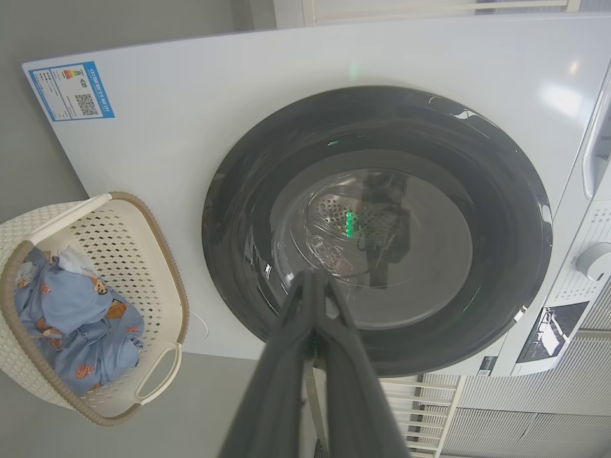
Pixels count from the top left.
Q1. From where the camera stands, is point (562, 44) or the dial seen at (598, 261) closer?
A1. point (562, 44)

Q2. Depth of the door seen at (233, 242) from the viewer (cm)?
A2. 43.6

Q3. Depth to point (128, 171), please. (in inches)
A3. 16.9

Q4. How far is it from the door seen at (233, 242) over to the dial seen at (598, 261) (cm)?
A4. 48.2

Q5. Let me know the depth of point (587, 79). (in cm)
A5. 28.5

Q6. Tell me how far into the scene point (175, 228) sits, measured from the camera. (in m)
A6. 0.478

